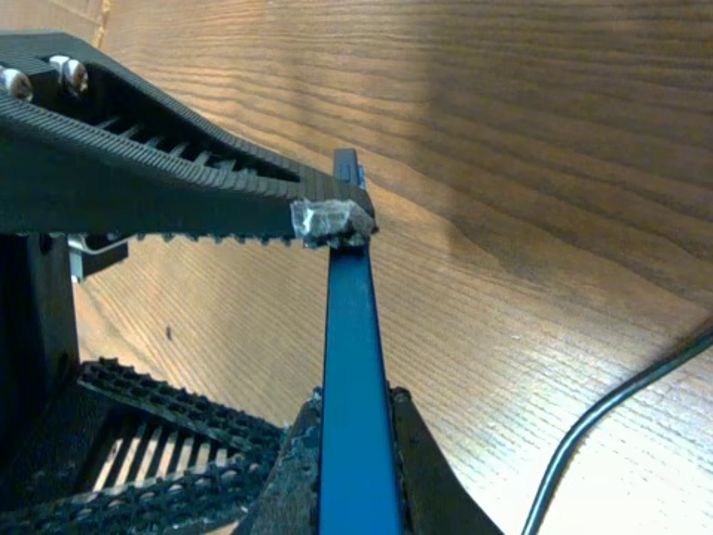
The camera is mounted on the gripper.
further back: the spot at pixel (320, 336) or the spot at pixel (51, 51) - The spot at pixel (320, 336)
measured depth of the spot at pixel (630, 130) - 186 millimetres
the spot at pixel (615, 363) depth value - 179 millimetres
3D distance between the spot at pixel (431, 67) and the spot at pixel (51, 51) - 207 millimetres
